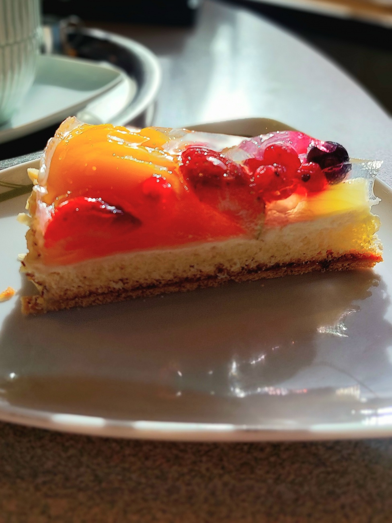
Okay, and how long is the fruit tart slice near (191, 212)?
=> 12 centimetres
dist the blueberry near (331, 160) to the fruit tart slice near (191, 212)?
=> 5 centimetres
